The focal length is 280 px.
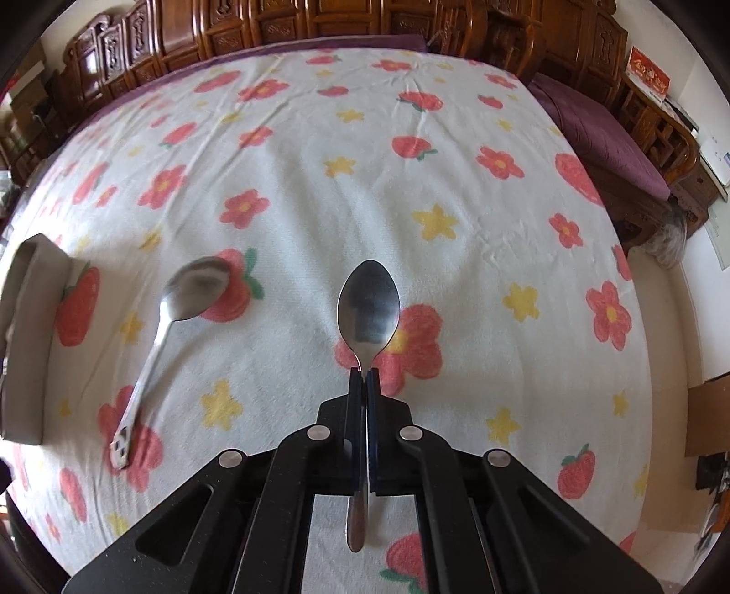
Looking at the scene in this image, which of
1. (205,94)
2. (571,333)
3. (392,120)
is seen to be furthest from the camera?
(205,94)

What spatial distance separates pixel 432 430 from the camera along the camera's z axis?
12.8cm

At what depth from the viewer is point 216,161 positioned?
202mm

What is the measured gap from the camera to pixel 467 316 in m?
0.150

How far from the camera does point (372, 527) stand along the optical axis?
0.357 ft

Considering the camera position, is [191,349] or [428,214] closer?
[191,349]

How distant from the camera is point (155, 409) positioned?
127 millimetres

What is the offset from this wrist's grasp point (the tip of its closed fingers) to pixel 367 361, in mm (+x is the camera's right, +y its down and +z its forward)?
(1, -13, -5)

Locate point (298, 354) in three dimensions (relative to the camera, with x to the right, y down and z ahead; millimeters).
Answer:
(-34, 24, 142)

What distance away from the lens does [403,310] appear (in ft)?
0.496

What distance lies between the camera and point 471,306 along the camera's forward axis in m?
0.152

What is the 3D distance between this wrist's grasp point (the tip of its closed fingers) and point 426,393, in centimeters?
3.2

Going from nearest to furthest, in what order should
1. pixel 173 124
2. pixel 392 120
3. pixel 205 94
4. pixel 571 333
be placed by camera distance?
pixel 571 333 → pixel 392 120 → pixel 173 124 → pixel 205 94

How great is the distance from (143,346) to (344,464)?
156 millimetres

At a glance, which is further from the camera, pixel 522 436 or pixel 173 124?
pixel 173 124

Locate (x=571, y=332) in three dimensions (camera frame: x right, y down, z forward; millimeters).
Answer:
(136, 16, 146)

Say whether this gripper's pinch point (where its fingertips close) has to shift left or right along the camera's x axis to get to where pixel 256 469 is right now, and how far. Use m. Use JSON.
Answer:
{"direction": "left", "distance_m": 0.032}

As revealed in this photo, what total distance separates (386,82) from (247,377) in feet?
1.118

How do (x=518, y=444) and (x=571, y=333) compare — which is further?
(x=571, y=333)

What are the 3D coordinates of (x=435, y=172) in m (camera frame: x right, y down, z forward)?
(0.055, -0.103, 0.192)

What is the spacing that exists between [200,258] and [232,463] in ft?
0.473

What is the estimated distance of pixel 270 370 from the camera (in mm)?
139

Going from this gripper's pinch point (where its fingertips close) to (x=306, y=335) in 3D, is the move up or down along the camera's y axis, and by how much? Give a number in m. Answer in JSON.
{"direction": "up", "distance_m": 0.022}

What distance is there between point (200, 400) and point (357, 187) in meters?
0.168

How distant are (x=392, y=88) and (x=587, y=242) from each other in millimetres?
261

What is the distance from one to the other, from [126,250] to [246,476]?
218 millimetres

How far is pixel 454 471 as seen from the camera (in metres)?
0.062
